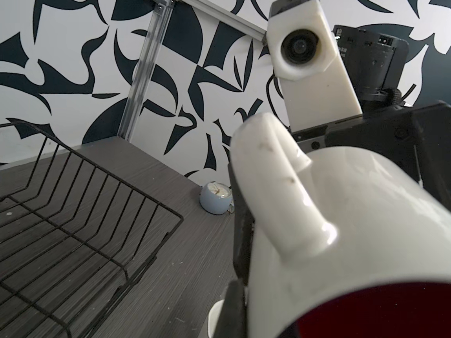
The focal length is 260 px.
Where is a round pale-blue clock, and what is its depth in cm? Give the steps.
Location: (215, 197)
Edges: (211, 213), (220, 183)
Size in the image = sqrt((220 - 211)^2 + (213 - 183)^2) = 31 px
Real size: about 8.2 cm
Depth = focal length * real size / size in the image = 260 * 8.2 / 31 = 68.8 cm
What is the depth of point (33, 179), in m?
0.528
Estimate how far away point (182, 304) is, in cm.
44.2
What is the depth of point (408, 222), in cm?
6.4
